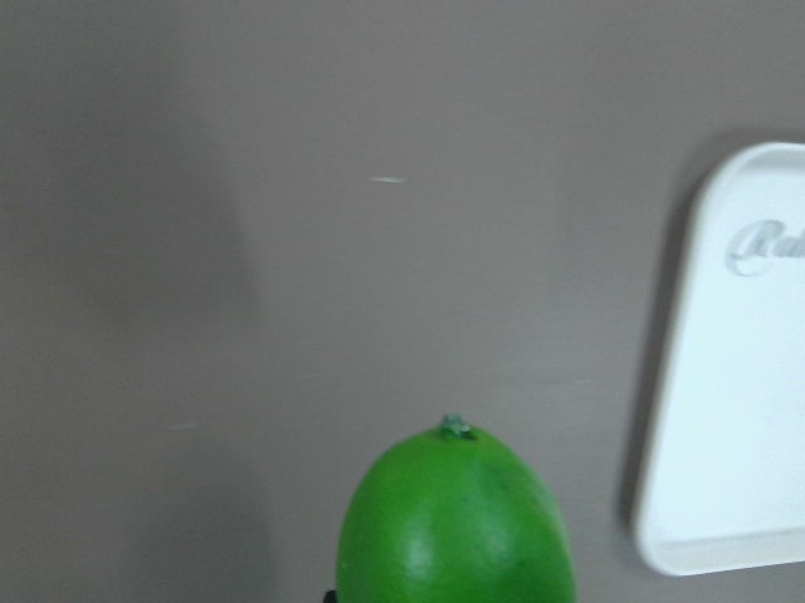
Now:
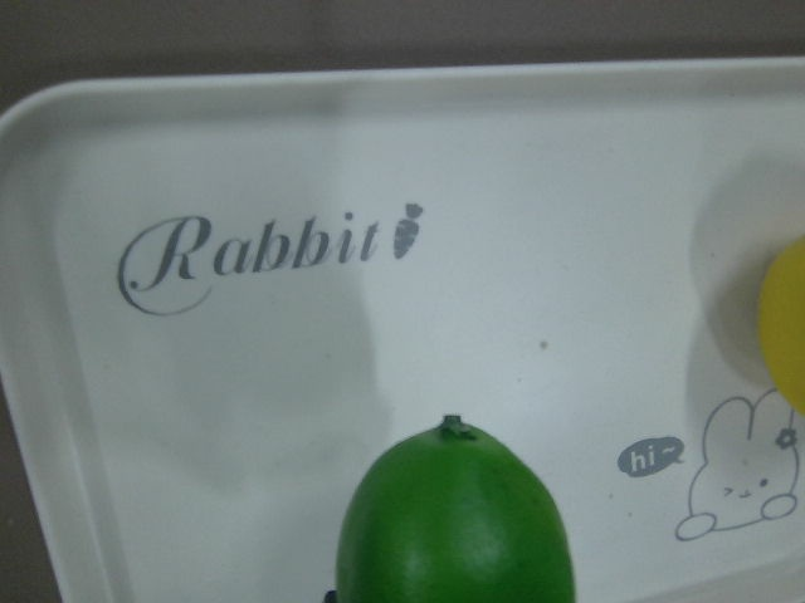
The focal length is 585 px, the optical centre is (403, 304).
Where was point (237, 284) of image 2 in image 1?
[782, 262]
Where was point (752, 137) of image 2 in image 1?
out of view
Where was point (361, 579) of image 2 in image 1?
on the gripper
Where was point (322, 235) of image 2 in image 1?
out of view
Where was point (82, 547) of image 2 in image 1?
[667, 410]
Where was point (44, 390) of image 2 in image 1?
[684, 310]
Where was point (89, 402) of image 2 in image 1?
[695, 321]
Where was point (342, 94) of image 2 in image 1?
out of view
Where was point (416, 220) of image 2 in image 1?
out of view
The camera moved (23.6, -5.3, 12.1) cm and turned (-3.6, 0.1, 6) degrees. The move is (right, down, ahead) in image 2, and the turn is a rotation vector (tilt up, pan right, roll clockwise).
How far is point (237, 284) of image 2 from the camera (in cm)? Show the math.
Match in image 1: (782, 262)
Lens distortion: small
Corrected for the turn = (782, 262) rotated by (3.6, -0.1, -6) degrees = (775, 185)
Disparity in x = 775 - 237 = 538 px
Pixels from centre = 775 - 403 = 372 px
Depth = (focal length × move right - pixels from centre × move ahead) / disparity = (585 × 23.6 - 372 × 12.1) / 538 = (13806 - 4501.2) / 538 = 9304.8 / 538 = 17.3 cm
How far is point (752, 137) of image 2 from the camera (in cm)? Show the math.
Match in image 1: out of view, so can't triangulate
Estimated depth ≈ 19.9 cm
